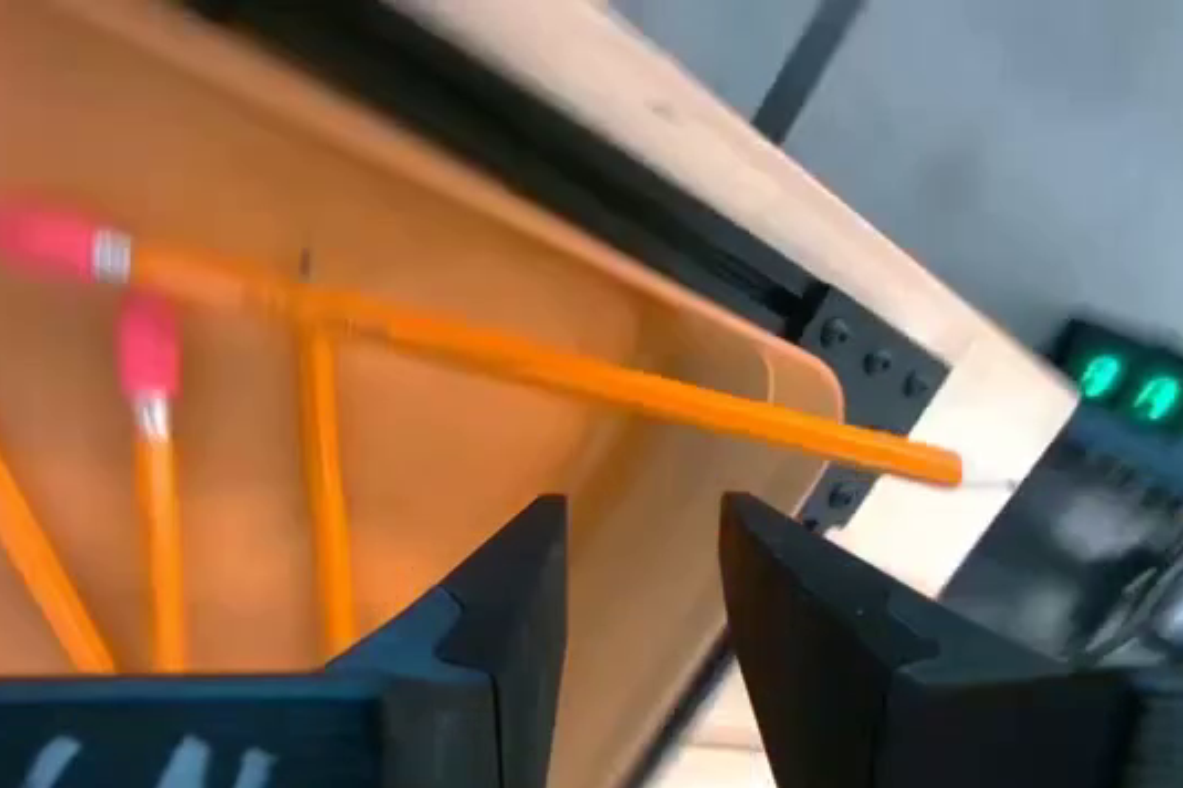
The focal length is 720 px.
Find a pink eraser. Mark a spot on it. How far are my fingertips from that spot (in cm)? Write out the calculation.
Where the fingertips would meet: pixel (657, 522), depth ≈ 10.9 cm
Pink eraser: pixel (147, 330), depth ≈ 14.1 cm
Forward = object depth − fingertip depth = 14.1 − 10.9 = 3.2 cm
Right of the fingertips ≈ -9.8 cm
Down from the fingertips ≈ -3.2 cm
Straight-line distance = √(forward² + right² + down²) = √(3.2² + (-9.8)² + (-3.2)²) = 10.8 cm
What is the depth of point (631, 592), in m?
0.193
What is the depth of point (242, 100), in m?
0.138
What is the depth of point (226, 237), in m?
0.146
